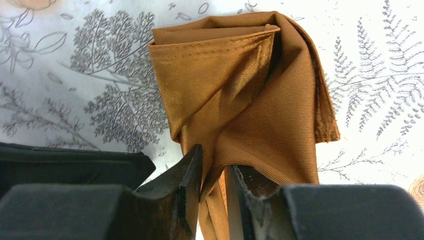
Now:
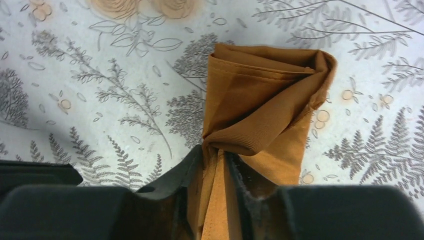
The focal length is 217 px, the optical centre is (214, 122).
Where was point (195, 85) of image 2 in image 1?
[106, 78]
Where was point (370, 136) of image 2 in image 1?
[335, 64]
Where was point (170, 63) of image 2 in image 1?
[65, 64]
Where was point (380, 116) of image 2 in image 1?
[336, 37]
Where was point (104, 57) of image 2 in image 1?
out of view
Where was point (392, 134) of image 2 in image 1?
[359, 53]
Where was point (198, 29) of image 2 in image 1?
[77, 11]
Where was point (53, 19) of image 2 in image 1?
out of view
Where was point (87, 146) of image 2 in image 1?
hidden
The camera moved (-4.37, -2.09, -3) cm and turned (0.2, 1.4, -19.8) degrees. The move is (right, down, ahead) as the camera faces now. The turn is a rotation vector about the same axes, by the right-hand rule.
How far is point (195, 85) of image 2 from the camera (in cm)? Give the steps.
Same point in image 1: (106, 78)
Lens distortion: small
With the camera's turn undone = (106, 78) rotated by (-0.2, -1.4, 19.8) degrees = (121, 43)
Disparity in x = 121 - 195 = -74 px
Pixels from centre = 121 - 214 = -93 px
Depth = (focal length * move right - pixels from centre * move ahead) / disparity = (217 * (-4.37) - (-93) * (-3)) / (-74) = (-948.29 - 279) / (-74) = -1227.29 / (-74) = 16.6 cm
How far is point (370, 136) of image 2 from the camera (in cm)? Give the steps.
Same point in image 1: (335, 64)
Lens distortion: small
With the camera's turn undone = (335, 64) rotated by (-0.2, -1.4, 19.8) degrees = (340, 108)
Disparity in x = 340 - 370 = -30 px
Pixels from centre = 340 - 214 = 126 px
Depth = (focal length * move right - pixels from centre * move ahead) / disparity = (217 * (-4.37) - 126 * (-3)) / (-30) = (-948.29 - (-378)) / (-30) = -570.29 / (-30) = 19.0 cm
